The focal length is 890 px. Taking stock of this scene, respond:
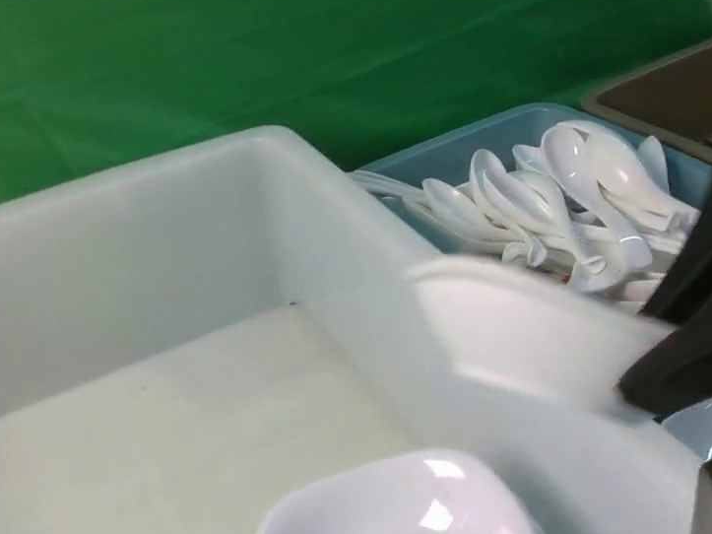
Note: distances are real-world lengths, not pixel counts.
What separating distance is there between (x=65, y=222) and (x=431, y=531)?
1.174ft

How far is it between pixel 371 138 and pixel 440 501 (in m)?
0.407

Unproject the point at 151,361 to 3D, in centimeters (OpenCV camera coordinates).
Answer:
(-15.8, 7.3, 70.7)

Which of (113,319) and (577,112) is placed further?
(577,112)

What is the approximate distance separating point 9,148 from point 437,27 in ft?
1.135

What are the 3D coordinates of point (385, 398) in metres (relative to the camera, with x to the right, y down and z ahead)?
(0.021, 0.093, 0.625)

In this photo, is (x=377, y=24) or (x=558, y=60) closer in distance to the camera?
(x=377, y=24)

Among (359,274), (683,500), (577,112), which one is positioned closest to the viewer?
(683,500)

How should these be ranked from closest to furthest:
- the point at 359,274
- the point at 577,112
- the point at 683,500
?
the point at 683,500 → the point at 359,274 → the point at 577,112

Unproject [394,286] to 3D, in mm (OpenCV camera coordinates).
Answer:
(24, 12, 551)

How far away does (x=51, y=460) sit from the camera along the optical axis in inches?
24.73

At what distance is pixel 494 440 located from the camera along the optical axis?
0.491m

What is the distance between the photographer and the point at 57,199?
2.095ft

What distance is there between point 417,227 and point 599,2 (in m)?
0.309

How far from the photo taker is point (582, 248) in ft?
1.953

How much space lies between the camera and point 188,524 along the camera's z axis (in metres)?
0.561

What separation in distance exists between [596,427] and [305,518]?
0.142 metres

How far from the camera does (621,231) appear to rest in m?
0.618

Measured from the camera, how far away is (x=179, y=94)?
0.674 m

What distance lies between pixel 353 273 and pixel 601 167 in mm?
207

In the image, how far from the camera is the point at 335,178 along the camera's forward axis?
618 mm

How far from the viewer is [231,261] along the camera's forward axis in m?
0.707
